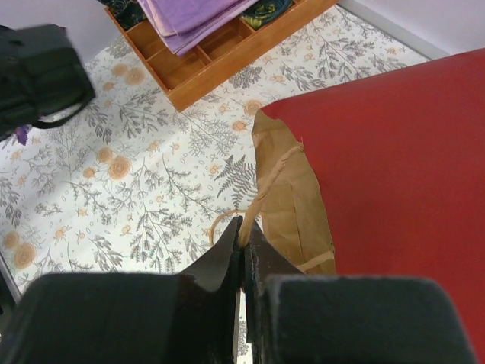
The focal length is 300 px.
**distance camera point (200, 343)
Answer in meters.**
about 0.042 meters

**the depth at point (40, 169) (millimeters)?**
about 523 millimeters

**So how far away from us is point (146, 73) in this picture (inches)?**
about 21.7 inches

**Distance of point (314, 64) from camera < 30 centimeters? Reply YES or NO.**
NO

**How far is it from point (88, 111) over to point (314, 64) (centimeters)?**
about 40.8 centimeters

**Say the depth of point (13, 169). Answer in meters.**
about 0.534 meters

